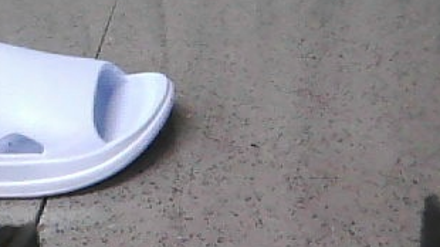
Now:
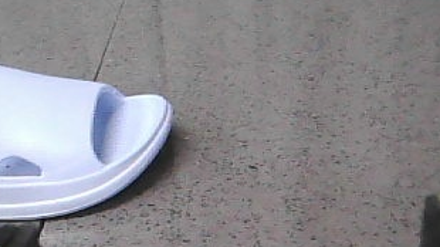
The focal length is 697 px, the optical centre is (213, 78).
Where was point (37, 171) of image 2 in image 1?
[39, 148]
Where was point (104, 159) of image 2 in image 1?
[105, 137]
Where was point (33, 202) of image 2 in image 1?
[34, 179]
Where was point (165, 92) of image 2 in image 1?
[166, 71]
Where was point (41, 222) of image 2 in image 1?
[44, 199]
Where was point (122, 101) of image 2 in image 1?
[124, 79]
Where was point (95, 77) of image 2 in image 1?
[96, 55]
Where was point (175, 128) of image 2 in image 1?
[176, 106]
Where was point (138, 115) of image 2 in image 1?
[140, 93]
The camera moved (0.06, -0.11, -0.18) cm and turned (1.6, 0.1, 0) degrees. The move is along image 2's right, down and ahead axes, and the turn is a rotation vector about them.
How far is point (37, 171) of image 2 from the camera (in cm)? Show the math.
Match in image 1: (39, 148)
Lens distortion: small
Corrected for the turn = (39, 148) rotated by (-1.6, -0.1, 0) degrees = (37, 168)
Parallax in y = 168 − 171 = -3 px, too small to triangulate
Depth by eye ≈ 41.2 cm
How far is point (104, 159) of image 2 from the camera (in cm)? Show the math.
Match in image 1: (105, 137)
Lens distortion: small
Corrected for the turn = (105, 137) rotated by (-1.6, -0.1, 0) degrees = (103, 157)
Parallax in y = 157 − 159 = -2 px, too small to triangulate
Depth by eye ≈ 42.5 cm
